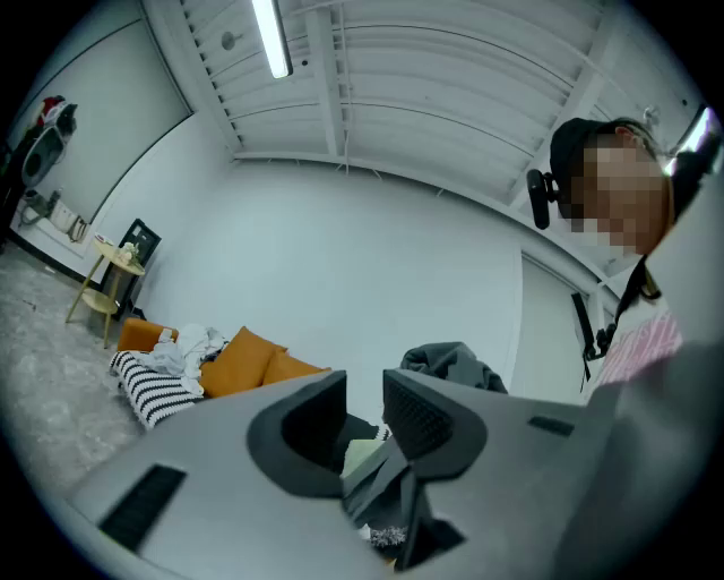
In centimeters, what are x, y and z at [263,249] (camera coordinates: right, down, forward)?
(-78.0, -30.8, 121.5)

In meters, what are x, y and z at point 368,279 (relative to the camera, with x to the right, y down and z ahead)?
(0.040, -0.064, 1.124)

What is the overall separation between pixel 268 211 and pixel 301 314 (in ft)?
3.443

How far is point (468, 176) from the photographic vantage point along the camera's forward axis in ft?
4.079

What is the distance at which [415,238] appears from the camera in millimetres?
1250

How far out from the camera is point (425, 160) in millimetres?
1291

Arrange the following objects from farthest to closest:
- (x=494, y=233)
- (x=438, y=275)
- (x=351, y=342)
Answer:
(x=494, y=233) > (x=438, y=275) > (x=351, y=342)

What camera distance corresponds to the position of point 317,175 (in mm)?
1544

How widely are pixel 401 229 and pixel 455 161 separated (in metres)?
0.847

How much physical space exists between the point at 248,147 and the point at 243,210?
1237 millimetres

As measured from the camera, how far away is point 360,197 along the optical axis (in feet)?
4.623

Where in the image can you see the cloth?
(453,363)

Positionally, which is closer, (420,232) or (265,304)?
(265,304)

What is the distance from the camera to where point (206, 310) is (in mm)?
1029

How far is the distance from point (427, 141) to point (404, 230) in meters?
0.855

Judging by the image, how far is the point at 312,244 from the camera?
1.229 m

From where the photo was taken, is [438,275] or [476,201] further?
[476,201]

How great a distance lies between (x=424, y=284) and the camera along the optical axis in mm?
1111
